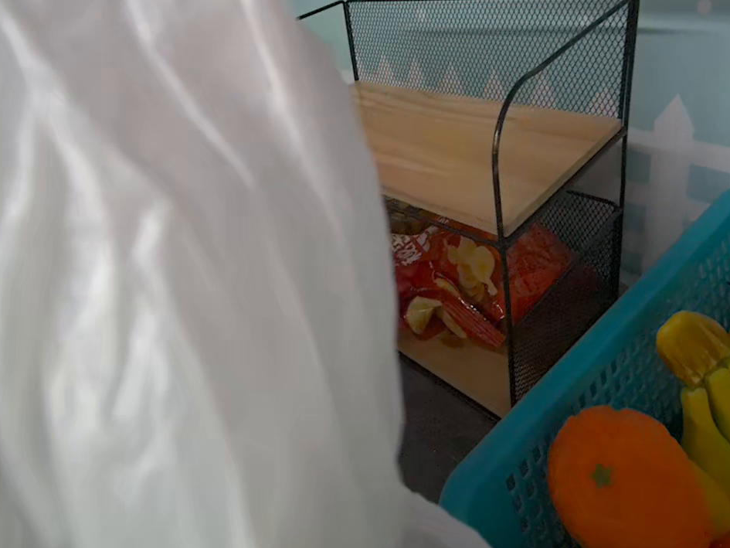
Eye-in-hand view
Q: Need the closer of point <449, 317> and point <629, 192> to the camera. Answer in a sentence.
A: Point <449, 317> and point <629, 192> differ in depth, and the closer of them is point <449, 317>.
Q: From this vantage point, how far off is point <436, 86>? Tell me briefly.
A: The camera's distance to point <436, 86> comes out to 0.587 m.
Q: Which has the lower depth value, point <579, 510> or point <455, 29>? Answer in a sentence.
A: Comparing point <579, 510> and point <455, 29>, the smaller distance from the camera belongs to point <579, 510>.
